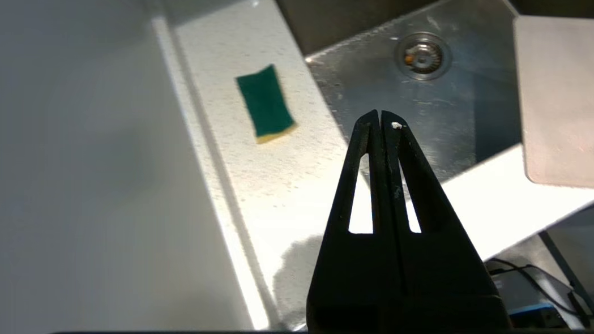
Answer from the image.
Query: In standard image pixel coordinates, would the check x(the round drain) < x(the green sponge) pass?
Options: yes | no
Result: no
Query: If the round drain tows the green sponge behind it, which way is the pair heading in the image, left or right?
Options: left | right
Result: right
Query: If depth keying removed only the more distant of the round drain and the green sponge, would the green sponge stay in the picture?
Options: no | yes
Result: yes
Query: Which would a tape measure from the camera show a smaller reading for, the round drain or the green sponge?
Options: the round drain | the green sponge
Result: the green sponge
